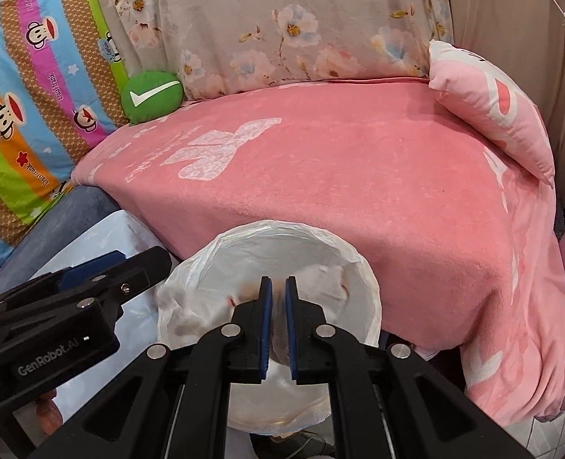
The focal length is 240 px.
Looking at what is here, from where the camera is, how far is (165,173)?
45.9 centimetres

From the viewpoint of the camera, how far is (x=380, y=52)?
0.579m

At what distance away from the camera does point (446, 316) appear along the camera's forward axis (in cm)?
25.5

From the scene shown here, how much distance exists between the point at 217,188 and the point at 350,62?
66.6 cm

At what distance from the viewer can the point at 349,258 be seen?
0.845ft

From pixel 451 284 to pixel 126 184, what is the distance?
680 millimetres

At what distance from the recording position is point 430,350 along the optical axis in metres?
0.316

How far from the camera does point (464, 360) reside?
0.251 meters

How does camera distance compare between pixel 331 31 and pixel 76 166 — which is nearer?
pixel 331 31

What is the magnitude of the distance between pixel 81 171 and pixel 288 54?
3.272 ft

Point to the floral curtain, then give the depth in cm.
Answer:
(274, 23), 62.9 cm

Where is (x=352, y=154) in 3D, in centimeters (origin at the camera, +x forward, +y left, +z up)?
(36.7, -11.4, 12.0)

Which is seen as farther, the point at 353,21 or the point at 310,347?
the point at 353,21

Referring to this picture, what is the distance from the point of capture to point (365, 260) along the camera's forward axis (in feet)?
0.812

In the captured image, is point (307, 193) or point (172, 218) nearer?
point (307, 193)

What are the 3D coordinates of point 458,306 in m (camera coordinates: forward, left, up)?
(0.236, -0.222, -0.100)

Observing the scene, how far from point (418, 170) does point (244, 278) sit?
304 millimetres

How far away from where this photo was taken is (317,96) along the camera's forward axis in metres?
0.625
